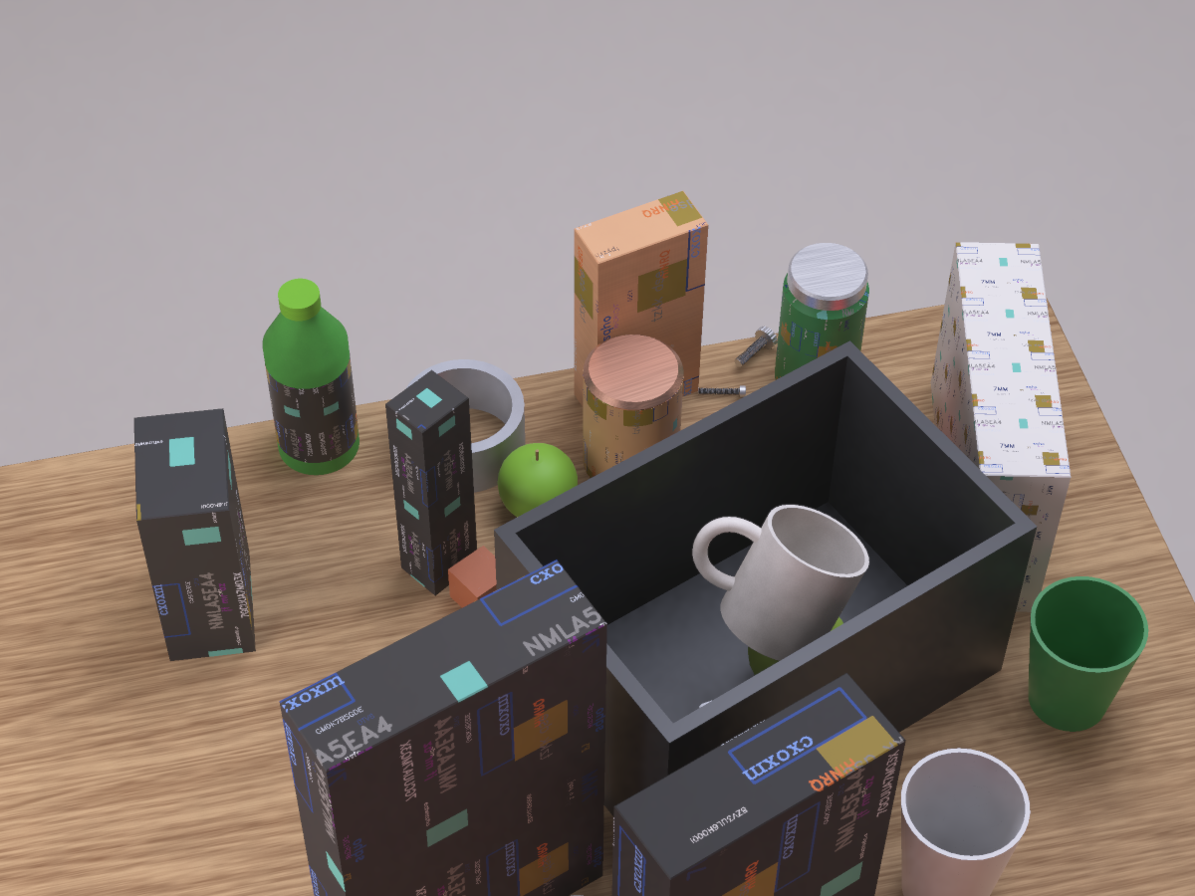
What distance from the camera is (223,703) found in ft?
5.460

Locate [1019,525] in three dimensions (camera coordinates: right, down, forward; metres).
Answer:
(0.280, 0.051, 1.556)

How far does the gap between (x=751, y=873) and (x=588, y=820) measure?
0.489 ft

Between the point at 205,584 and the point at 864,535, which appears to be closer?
the point at 205,584

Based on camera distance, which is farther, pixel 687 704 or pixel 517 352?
pixel 517 352

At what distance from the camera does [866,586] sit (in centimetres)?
172.9

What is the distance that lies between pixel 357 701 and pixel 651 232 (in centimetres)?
52.0

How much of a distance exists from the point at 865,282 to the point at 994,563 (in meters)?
0.292

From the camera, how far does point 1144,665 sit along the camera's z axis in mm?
1690

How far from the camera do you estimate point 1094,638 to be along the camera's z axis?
65.24 inches

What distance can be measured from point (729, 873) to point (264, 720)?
1.386 ft

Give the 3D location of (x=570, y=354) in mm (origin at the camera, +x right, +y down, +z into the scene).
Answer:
(-32, -110, 2767)

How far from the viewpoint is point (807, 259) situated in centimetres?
176.9

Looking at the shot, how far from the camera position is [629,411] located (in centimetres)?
170.3

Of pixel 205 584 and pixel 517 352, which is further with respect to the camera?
pixel 517 352

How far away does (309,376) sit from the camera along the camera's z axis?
1708 millimetres

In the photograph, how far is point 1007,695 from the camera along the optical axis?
1673 millimetres
